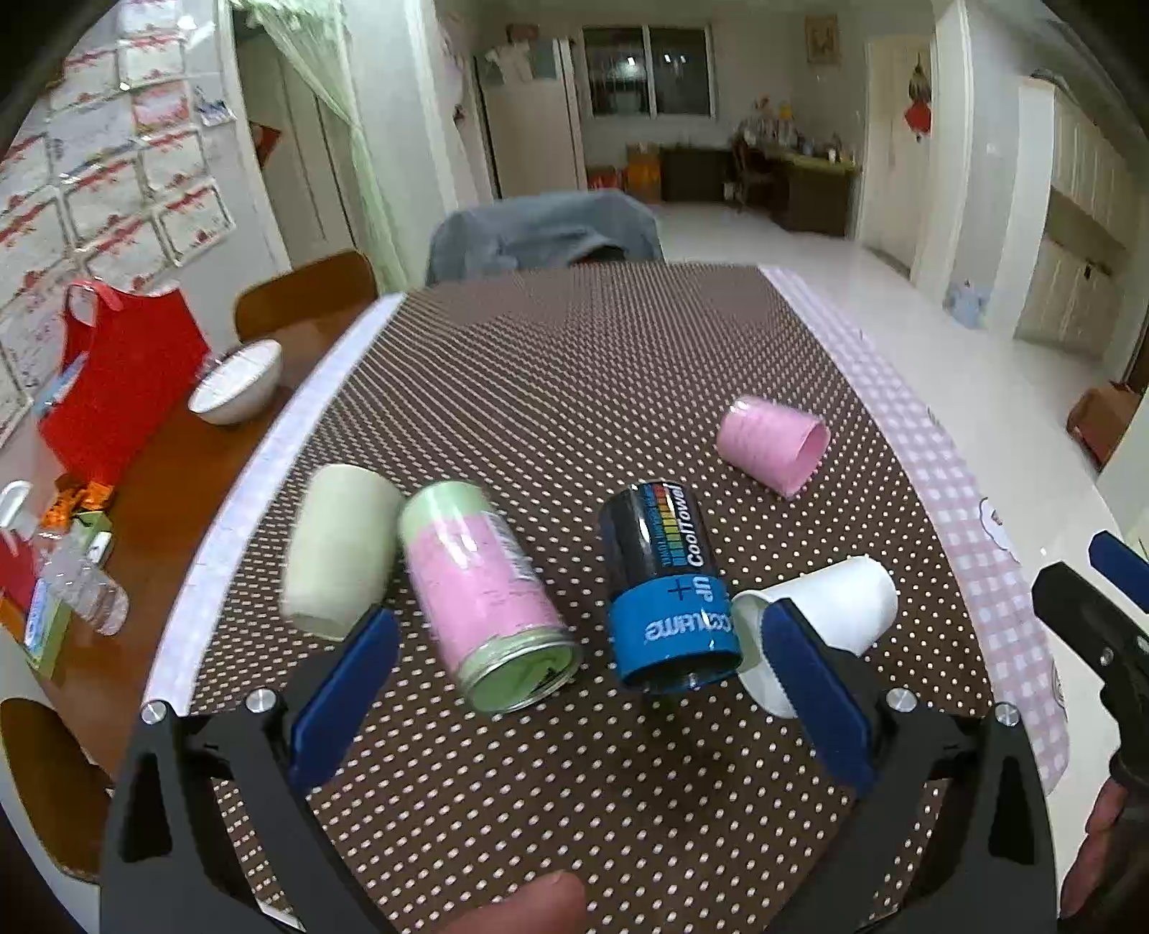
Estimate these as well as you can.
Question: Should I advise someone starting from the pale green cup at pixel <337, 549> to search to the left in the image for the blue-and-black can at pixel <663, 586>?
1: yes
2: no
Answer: 2

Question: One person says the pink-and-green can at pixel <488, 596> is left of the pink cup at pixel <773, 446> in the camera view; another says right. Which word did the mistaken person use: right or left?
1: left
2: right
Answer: 2

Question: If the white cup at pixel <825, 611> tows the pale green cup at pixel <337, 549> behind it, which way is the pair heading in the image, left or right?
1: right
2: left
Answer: 1

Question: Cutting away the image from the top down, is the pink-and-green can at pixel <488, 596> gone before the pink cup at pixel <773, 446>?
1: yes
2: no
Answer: 2

